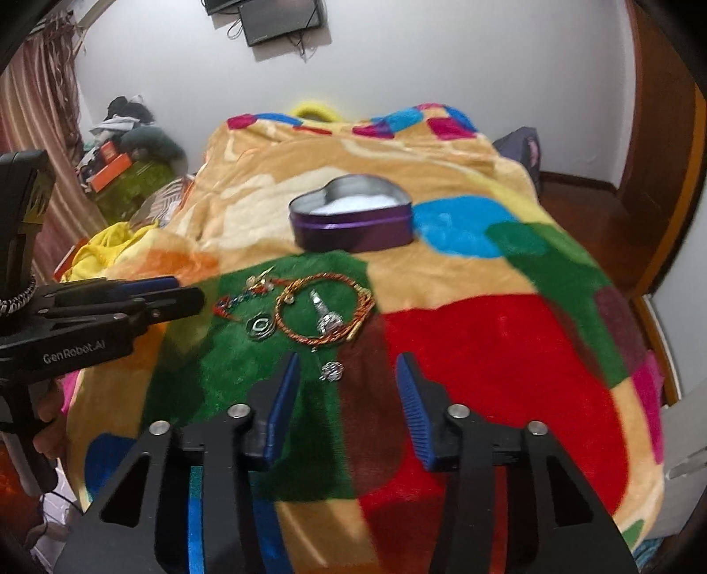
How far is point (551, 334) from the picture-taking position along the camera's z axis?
12.1 centimetres

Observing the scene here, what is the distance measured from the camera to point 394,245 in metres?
0.208

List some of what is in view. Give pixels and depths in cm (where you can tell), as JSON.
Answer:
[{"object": "silver charm", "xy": [332, 370], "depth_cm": 13.8}, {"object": "bracelet", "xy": [325, 314]}, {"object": "yellow cloth", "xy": [104, 247]}]

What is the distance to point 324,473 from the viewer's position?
0.100 m

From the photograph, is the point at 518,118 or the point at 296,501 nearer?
the point at 296,501

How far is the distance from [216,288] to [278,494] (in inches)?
6.52

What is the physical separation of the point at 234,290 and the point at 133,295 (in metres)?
0.082

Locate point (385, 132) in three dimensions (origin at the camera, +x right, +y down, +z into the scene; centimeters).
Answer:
(11.1, -43.7, 64.8)

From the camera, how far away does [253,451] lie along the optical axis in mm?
63

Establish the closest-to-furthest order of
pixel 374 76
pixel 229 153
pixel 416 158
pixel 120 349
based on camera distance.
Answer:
1. pixel 120 349
2. pixel 416 158
3. pixel 229 153
4. pixel 374 76

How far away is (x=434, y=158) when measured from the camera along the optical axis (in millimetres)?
420

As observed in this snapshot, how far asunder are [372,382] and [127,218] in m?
1.882

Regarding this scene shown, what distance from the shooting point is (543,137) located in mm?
1078

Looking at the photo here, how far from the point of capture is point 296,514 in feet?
0.283

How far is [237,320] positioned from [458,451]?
0.520 feet

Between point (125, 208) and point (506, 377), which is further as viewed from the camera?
point (125, 208)

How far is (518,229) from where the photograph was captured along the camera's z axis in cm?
20.1

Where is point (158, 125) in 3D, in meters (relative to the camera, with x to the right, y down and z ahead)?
(-1.245, -1.119, 1.245)
